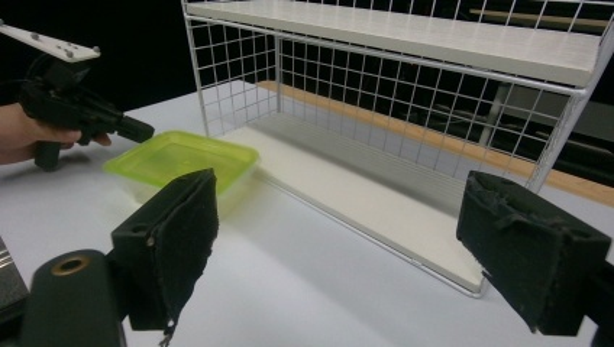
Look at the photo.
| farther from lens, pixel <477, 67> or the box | The box. |
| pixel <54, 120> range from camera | 357 mm. |
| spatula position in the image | Not in the image. |
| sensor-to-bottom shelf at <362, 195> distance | 374 mm. |
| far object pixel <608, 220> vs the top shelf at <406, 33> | Pixel <608, 220>. |
